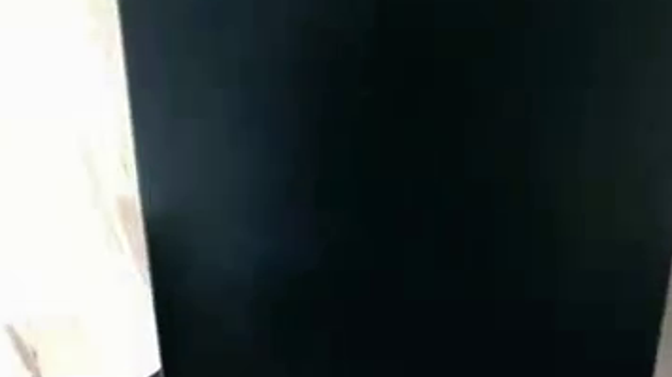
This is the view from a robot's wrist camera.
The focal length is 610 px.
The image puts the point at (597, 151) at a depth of 5.6 cm.
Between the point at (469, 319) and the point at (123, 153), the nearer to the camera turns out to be the point at (469, 319).
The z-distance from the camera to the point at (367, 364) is 6.1 cm.
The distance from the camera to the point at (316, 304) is 6.0 cm.
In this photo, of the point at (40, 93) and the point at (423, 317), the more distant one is the point at (40, 93).
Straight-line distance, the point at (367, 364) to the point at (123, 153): 8.1 cm.
